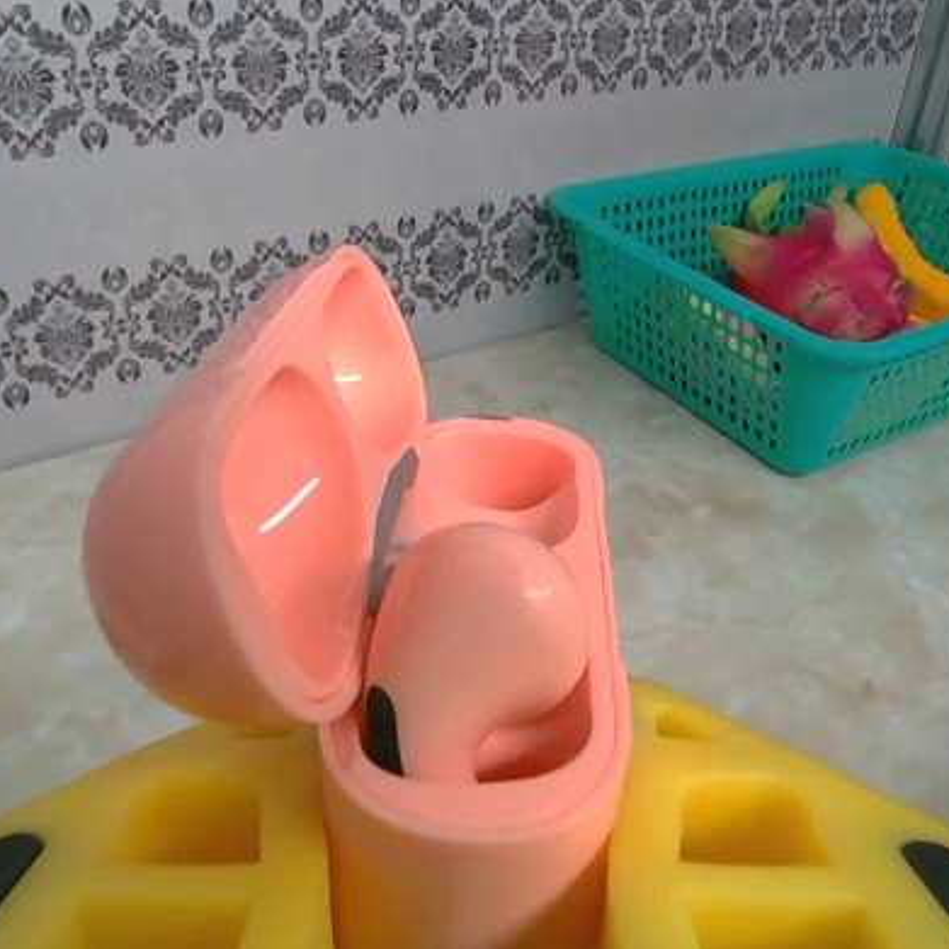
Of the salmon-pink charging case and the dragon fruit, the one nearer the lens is the salmon-pink charging case.
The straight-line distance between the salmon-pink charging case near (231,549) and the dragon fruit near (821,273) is 58 cm.
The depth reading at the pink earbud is 6 cm.
